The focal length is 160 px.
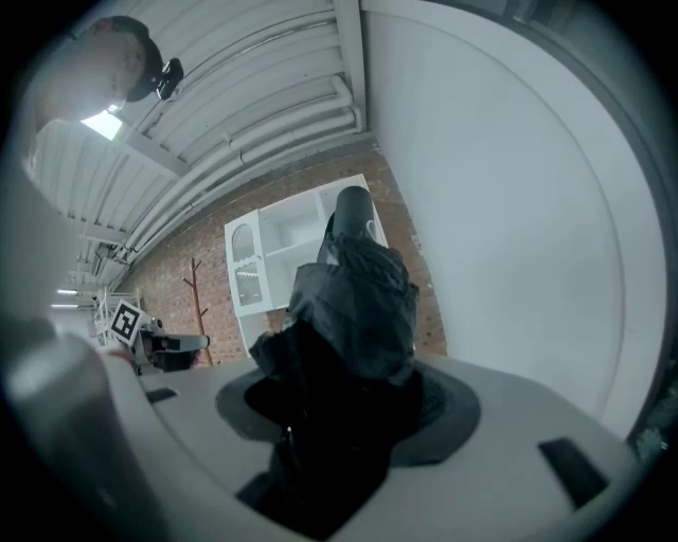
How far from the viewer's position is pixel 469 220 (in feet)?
1.809

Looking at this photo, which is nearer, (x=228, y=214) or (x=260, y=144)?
(x=260, y=144)

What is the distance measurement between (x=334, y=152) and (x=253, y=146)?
719mm

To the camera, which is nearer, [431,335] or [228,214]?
[431,335]

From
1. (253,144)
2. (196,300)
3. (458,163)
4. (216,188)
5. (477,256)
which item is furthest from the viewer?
(216,188)

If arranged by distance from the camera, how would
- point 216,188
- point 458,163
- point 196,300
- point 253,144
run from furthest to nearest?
point 216,188 → point 253,144 → point 196,300 → point 458,163

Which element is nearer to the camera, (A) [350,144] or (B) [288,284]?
(B) [288,284]

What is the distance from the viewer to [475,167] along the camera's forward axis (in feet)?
1.369

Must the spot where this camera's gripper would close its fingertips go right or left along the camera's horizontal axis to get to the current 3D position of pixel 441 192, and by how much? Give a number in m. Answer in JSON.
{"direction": "right", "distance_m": 0.491}

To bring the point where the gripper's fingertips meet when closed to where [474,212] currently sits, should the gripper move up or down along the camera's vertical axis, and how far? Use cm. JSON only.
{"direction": "up", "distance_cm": 28.4}

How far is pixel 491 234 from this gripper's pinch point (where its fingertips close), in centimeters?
66.9

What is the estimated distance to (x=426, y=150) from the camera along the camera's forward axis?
65.9 centimetres

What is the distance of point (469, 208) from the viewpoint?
0.526m

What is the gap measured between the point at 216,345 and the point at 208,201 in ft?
5.144

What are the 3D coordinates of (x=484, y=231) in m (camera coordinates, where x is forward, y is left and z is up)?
(0.483, -0.531, 0.149)

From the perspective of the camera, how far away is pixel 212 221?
1392mm

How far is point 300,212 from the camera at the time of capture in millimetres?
1106

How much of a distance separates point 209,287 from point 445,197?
2.011 m

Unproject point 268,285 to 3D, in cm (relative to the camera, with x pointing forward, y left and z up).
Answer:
(87.3, 43.8, -8.5)

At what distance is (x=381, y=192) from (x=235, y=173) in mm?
1393

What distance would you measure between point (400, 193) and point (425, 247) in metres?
0.486

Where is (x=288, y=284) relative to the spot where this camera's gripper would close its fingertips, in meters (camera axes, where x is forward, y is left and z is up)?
(1.010, 0.395, -0.046)

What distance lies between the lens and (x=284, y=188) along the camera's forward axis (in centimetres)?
130.7

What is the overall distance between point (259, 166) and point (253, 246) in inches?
35.16

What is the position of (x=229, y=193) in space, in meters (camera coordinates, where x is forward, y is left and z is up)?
(1.406, 1.236, 0.834)

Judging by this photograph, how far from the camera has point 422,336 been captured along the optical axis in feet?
3.436

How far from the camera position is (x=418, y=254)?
1106mm
